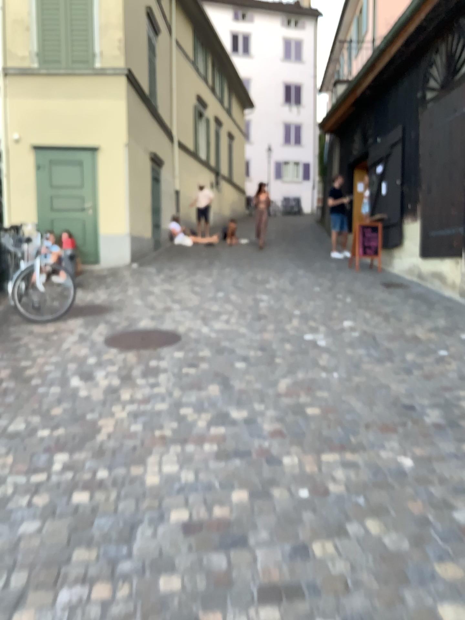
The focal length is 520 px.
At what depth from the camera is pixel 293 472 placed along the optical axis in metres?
2.62

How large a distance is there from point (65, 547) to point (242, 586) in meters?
0.72

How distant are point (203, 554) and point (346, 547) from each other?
561mm

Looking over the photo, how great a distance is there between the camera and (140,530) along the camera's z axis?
2158mm

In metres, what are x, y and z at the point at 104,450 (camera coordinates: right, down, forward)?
(-0.69, 0.80, 2.86)

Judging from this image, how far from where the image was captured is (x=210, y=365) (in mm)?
4379

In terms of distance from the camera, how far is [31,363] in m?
4.37

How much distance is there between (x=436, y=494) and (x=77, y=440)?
6.25 feet

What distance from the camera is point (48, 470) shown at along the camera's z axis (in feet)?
8.73

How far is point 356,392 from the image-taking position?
3.77 metres

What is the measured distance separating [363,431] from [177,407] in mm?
1205

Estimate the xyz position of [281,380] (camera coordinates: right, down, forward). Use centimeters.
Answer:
(38, 59, 402)

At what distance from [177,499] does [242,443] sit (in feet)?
2.13

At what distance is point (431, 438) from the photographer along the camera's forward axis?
3023 mm

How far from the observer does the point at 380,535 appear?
7.01 ft

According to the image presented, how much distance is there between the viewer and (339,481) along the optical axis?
2.54 metres

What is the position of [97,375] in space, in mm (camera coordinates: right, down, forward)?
(-1054, 565, 4102)
